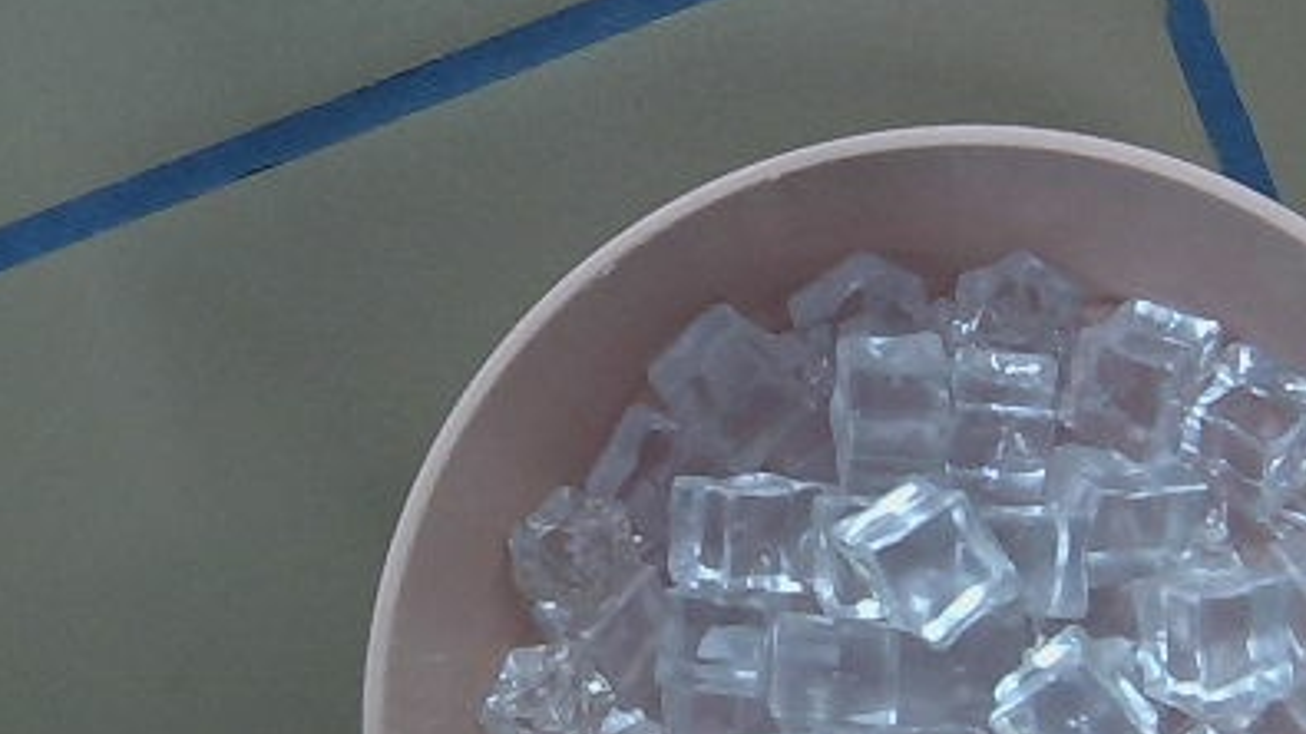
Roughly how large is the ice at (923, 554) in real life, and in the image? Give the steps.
Physical size ≈ 2.7 cm
Opposite edges: (882, 495), (971, 623)
Size in pixels = √((971 - 882)² + (623 - 495)²) = 156 px
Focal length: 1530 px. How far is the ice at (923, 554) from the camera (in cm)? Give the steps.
Depth = focal length × physical size / size in pixels = 1530 × 2.7 / 156 = 26.5 cm
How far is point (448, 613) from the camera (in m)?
0.281
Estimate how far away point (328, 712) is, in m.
0.357
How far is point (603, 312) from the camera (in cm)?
27.1
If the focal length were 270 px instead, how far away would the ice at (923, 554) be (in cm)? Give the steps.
Depth = focal length × physical size / size in pixels = 270 × 2.7 / 156 = 4.7 cm
